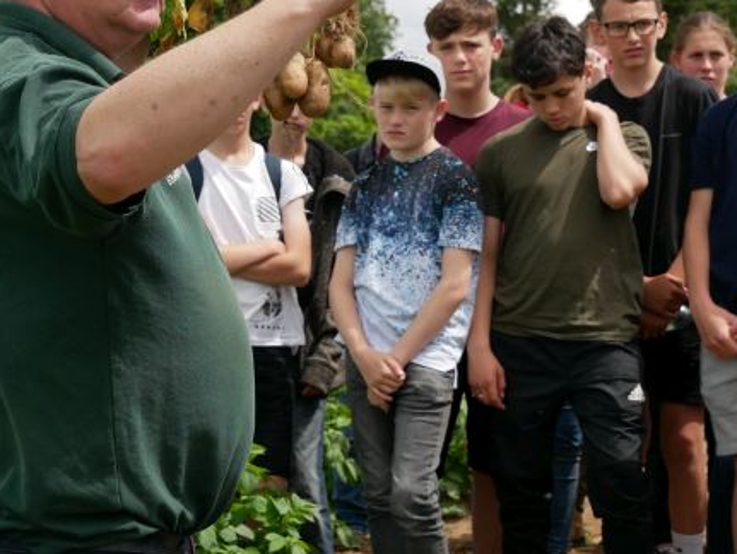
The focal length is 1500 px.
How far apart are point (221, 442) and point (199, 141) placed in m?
0.61

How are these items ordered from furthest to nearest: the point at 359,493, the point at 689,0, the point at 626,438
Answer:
the point at 689,0 > the point at 359,493 > the point at 626,438

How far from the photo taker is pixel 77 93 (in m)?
1.97

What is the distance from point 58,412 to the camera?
2193 millimetres

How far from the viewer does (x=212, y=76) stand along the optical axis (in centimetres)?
190

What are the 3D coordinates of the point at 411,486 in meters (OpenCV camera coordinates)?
(0.14, 0.69, 4.96)

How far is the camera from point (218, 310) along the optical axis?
91.2 inches

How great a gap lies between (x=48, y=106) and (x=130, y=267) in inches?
12.1

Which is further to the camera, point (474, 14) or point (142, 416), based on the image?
point (474, 14)

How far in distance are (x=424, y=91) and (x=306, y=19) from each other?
3080 mm

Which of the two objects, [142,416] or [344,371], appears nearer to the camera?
[142,416]

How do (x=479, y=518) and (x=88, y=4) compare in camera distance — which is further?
(x=479, y=518)

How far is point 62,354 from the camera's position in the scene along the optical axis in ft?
7.12

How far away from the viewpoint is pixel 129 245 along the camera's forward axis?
2144 millimetres

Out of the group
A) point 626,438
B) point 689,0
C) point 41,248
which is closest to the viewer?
point 41,248

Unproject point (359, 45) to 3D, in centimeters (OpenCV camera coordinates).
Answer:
(-2, -63, 403)

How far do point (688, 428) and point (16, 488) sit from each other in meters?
3.82

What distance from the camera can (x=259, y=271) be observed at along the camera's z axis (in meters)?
5.22

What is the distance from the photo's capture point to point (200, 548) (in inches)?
180

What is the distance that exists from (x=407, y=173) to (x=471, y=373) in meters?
0.72

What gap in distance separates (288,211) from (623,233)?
1178mm

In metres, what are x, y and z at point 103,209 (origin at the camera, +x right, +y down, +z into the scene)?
(-0.34, -0.09, 1.93)

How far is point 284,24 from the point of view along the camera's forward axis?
6.48ft
